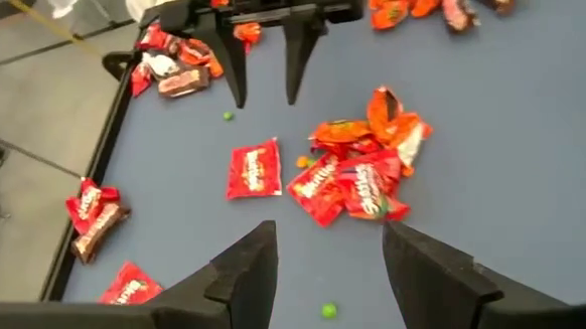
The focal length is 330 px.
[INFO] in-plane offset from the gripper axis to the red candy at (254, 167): 0.072 metres left, 0.071 metres down.
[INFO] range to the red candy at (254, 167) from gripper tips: 0.331 metres.
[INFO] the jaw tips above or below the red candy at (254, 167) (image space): Below.
